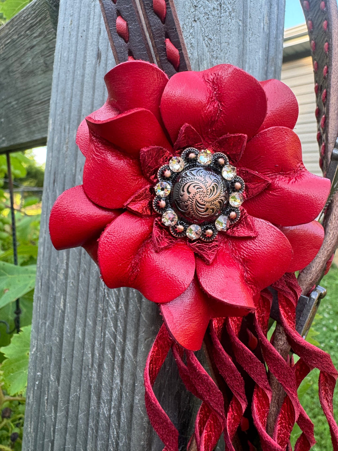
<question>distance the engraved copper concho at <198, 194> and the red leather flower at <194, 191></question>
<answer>0.002 meters</answer>
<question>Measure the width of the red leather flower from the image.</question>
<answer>0.095 meters</answer>
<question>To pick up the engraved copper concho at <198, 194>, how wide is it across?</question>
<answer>0.031 meters</answer>
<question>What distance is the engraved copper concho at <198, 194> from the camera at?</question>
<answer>0.161 meters</answer>
